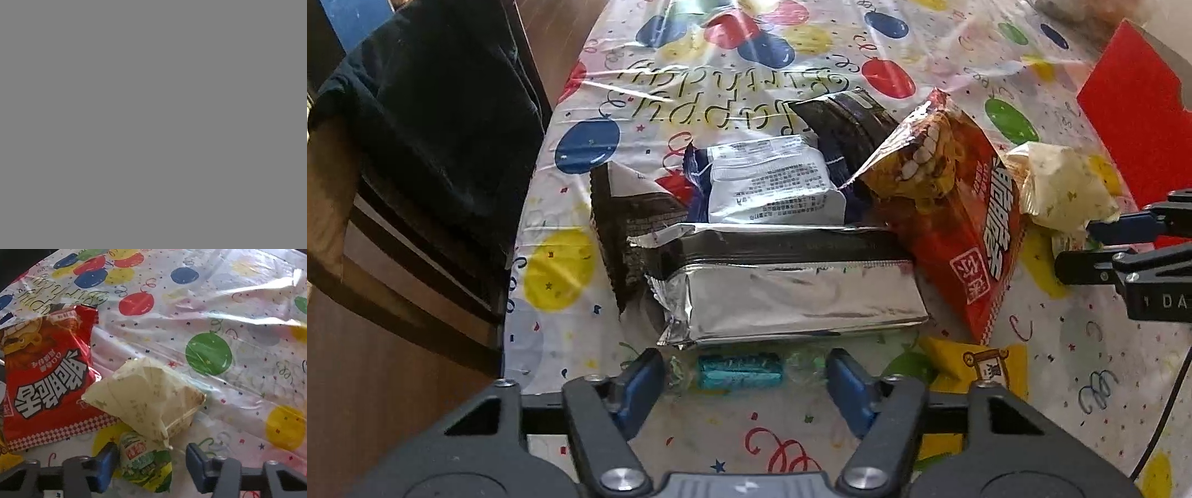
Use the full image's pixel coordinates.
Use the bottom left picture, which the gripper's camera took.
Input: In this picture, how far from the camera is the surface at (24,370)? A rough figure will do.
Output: The range from the camera to the surface at (24,370) is 16cm.
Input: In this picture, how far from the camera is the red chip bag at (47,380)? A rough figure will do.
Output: The range from the camera to the red chip bag at (47,380) is 16cm.
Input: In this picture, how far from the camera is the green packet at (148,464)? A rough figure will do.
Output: The range from the camera to the green packet at (148,464) is 15cm.
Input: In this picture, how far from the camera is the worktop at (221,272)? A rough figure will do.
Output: The range from the camera to the worktop at (221,272) is 31cm.
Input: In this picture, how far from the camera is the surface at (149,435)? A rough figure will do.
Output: The range from the camera to the surface at (149,435) is 15cm.
